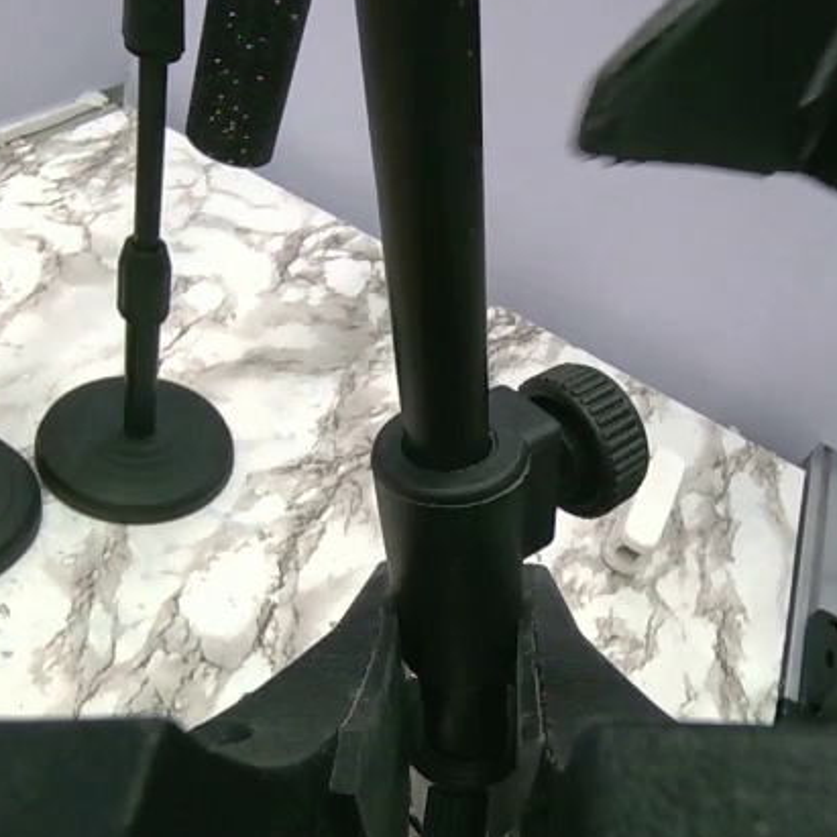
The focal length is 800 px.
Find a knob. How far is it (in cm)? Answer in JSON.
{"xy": [605, 436], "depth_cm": 10.5}
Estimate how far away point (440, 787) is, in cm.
11.6
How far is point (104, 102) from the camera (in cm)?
73.3
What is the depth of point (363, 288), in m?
0.675
